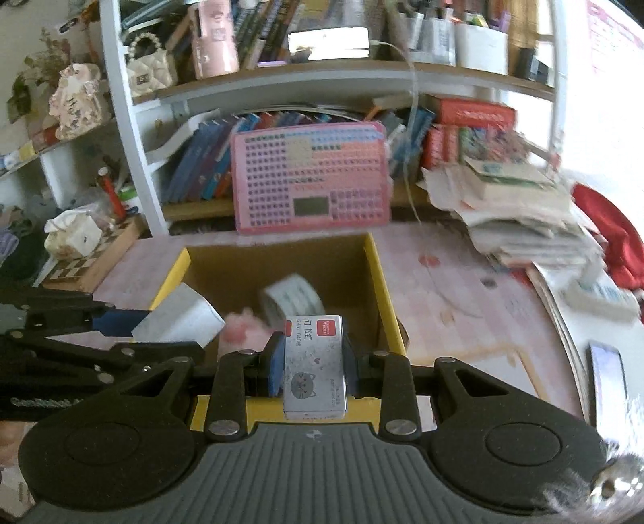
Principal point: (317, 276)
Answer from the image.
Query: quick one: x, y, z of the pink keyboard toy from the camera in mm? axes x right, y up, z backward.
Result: [15, 185, -585]
